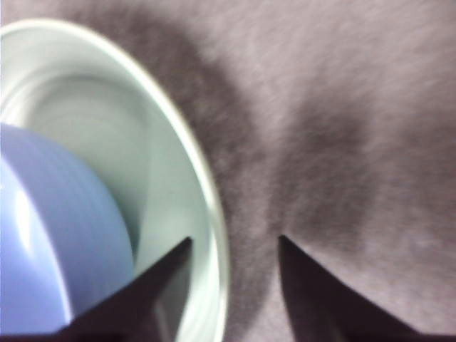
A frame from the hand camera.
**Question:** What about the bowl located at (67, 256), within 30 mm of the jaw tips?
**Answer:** no

